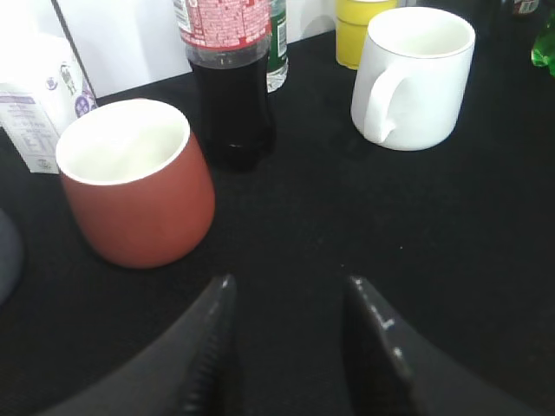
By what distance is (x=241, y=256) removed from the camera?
289mm

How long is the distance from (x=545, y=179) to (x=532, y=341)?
0.460 feet

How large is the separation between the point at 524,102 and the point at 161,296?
1.172 ft

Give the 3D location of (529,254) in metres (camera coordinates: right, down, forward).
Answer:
(0.166, 0.040, 0.284)

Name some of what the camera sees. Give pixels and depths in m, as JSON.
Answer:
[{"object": "cup", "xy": [5, 261], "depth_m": 0.262}]

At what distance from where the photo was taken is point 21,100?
0.986 feet

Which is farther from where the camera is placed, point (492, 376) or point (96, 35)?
point (96, 35)

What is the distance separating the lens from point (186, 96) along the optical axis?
42.0cm

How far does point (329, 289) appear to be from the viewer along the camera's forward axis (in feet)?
0.888

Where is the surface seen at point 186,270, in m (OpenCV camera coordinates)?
(-0.061, 0.051, 0.283)

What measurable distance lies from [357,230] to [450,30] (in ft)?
0.580

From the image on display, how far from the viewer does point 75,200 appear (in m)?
0.249

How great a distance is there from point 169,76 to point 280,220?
8.95 inches

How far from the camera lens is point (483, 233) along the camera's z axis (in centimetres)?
29.6

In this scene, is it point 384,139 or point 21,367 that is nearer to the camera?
point 21,367

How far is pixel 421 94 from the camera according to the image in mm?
318

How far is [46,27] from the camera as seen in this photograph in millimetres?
366

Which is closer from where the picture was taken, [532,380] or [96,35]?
[532,380]
